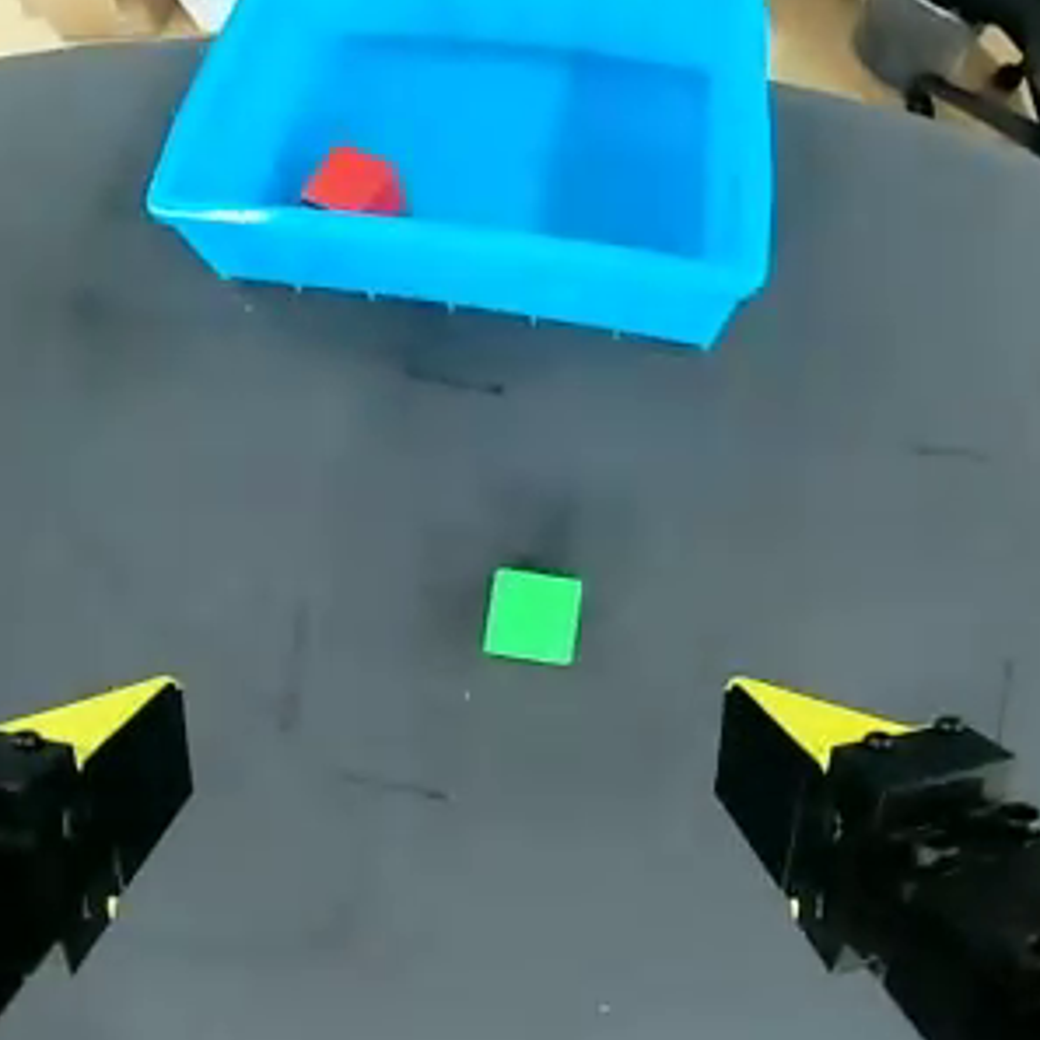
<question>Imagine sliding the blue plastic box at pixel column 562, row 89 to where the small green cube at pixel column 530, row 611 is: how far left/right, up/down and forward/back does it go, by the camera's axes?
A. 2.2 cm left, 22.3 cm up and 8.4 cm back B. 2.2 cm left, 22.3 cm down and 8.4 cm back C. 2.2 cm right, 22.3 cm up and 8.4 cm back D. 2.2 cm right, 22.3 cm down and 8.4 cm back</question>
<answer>B.</answer>
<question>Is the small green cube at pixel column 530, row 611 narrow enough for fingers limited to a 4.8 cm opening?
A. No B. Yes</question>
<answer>B.</answer>
